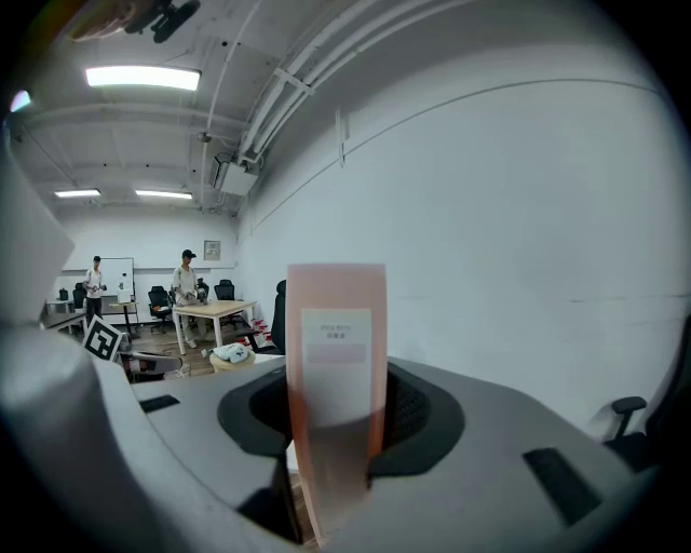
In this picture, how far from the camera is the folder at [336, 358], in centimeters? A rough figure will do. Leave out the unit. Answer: 7
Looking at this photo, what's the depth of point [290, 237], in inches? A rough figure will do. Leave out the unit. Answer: 70
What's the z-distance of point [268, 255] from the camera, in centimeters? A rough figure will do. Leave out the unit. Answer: 230
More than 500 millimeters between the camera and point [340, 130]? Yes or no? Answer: Yes.
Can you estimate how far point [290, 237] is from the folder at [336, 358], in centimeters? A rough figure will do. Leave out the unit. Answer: 187
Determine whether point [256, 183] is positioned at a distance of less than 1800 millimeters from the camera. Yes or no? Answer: No.
